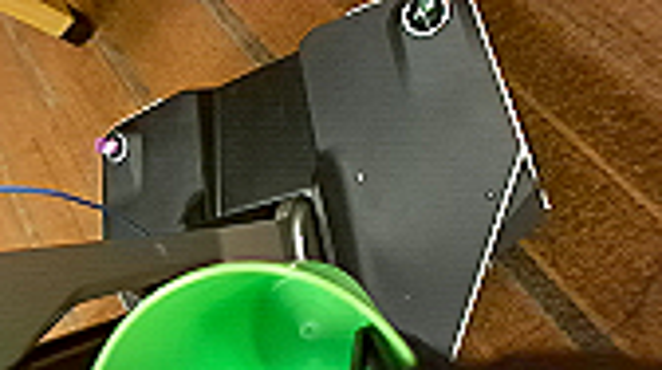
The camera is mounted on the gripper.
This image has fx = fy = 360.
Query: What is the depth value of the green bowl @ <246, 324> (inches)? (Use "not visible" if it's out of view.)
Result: 6.8 inches
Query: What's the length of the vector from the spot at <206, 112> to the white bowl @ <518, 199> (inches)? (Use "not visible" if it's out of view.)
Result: not visible
